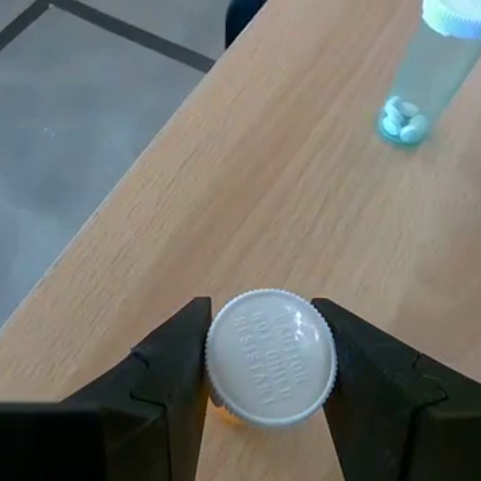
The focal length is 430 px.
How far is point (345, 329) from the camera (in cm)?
8.6
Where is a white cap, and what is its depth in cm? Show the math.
Location: (269, 360)
Edges: (271, 289), (271, 425)
Span in pixels = 425 - 289 = 136 px
Real span: about 2.5 cm
Distance from the camera = focal length * real span / span in pixels = 430 * 2.5 / 136 = 7.9 cm
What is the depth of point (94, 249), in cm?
15.9
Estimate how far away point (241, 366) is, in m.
0.081
